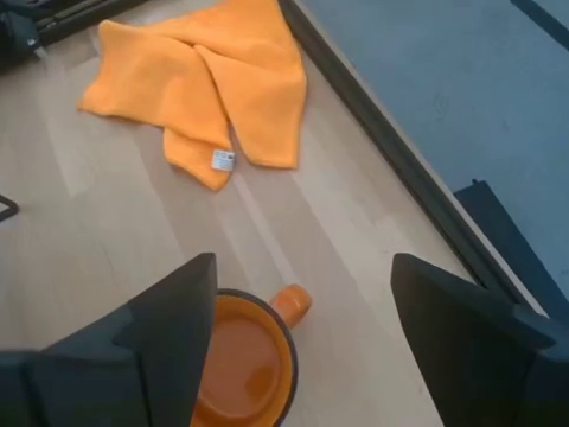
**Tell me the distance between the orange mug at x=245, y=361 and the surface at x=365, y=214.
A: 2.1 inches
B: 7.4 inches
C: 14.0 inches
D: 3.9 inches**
B

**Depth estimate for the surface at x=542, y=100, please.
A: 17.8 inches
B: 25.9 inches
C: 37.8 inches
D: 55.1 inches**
D

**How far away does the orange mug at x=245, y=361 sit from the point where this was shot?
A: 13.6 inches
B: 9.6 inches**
A

